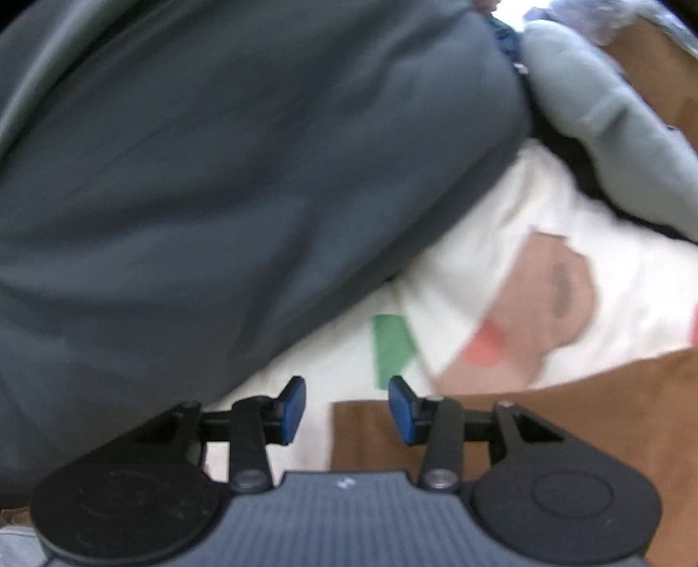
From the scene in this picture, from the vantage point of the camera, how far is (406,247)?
220 mm

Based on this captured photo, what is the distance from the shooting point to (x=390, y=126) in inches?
6.62

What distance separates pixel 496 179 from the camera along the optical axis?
0.716 ft

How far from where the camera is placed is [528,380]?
17.8 cm

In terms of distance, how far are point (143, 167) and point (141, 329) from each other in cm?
8.8

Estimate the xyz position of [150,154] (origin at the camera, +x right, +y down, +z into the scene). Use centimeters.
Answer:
(-9.4, -7.0, 12.1)

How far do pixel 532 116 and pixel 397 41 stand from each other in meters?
0.165

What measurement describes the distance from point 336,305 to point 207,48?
18.3 centimetres

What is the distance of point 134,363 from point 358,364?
0.146 m

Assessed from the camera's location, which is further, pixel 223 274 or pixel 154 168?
pixel 223 274

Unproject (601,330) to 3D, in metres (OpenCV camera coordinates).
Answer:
(0.173, 0.021, 0.164)

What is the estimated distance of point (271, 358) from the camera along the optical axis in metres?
0.220

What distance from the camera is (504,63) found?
19.3 cm

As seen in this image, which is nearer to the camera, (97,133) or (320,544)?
(320,544)

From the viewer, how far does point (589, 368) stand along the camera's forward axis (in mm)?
162

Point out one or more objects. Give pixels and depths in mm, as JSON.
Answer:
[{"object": "large dark grey cloth mass", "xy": [218, 196], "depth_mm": 149}, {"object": "white patterned sheet", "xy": [524, 262], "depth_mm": 202}]

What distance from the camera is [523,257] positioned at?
0.203m
